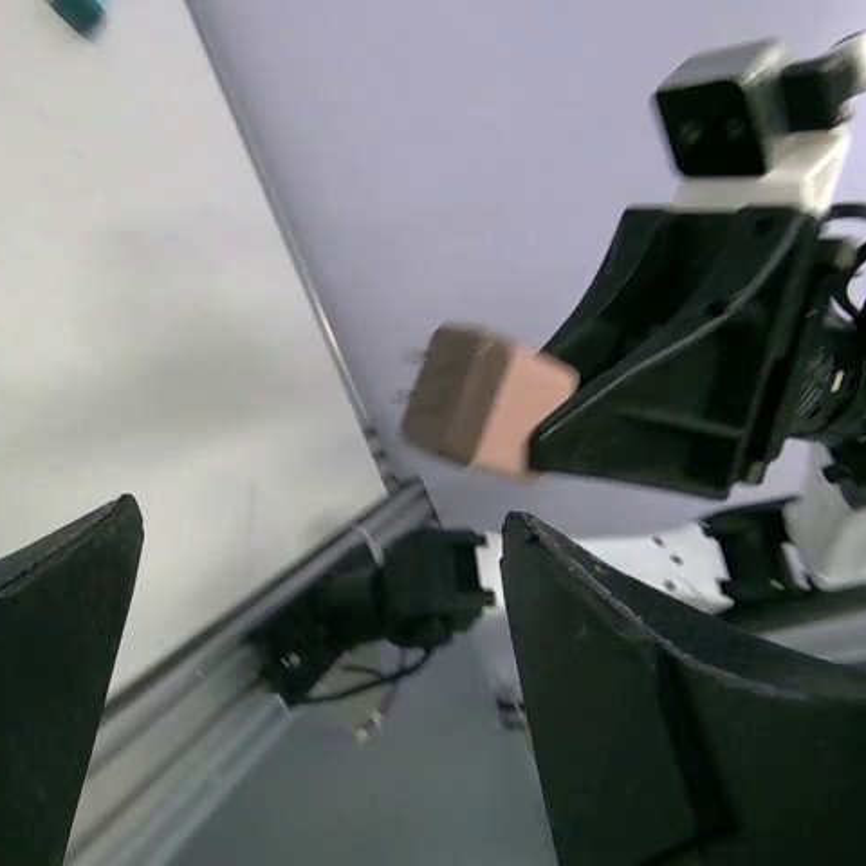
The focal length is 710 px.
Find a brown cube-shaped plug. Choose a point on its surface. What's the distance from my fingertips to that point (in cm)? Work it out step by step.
Where the fingertips would meet: at (320, 521), depth ≈ 14.9 cm
Brown cube-shaped plug: at (486, 388), depth ≈ 20.7 cm
Forward = object depth - fingertip depth = 20.7 - 14.9 = 5.8 cm
Right of the fingertips ≈ 4.6 cm
Down from the fingertips ≈ -3.2 cm
Distance = √(forward² + right² + down²) = √(5.8² + 4.6² + (-3.2)²) = 8.1 cm
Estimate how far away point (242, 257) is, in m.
0.71
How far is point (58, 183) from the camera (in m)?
0.53
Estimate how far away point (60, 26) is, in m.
0.58
